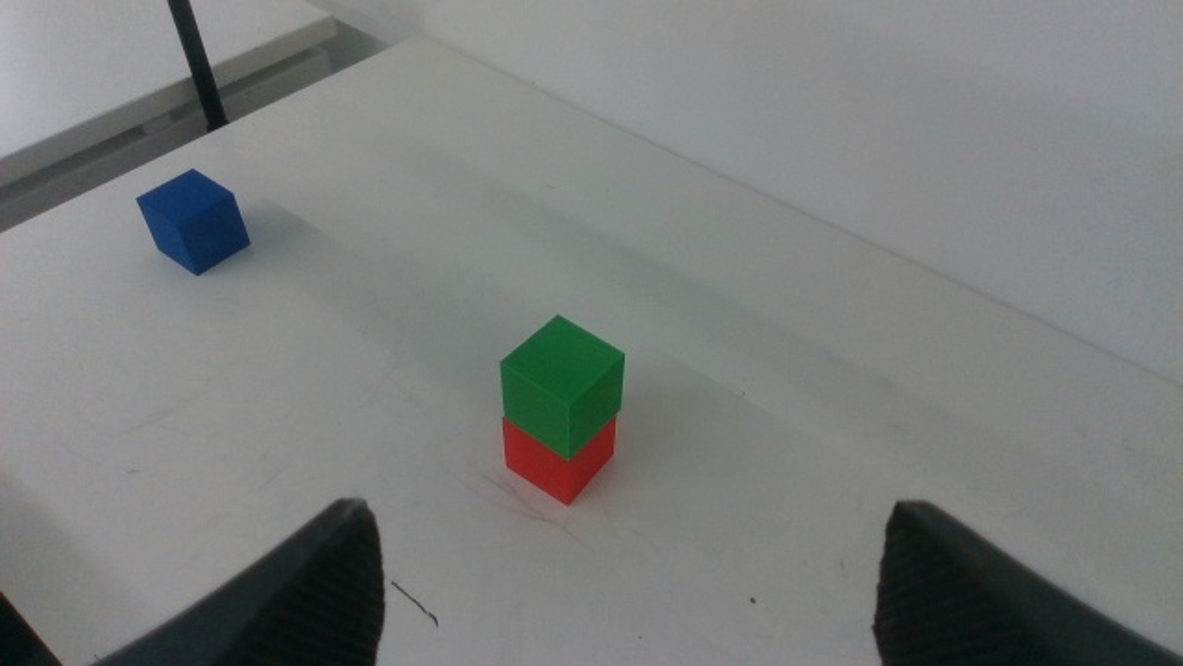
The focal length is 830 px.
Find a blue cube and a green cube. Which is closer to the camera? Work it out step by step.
Blue cube: at (191, 206), depth ~ 60.9 cm
Green cube: at (564, 369), depth ~ 45.2 cm
Compare the depths: 45.2 < 60.9
Closer to the camera: green cube
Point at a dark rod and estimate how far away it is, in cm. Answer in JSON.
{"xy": [207, 104], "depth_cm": 81.6}
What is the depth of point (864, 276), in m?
0.667
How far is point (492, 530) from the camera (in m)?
0.503
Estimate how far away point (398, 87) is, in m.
0.827
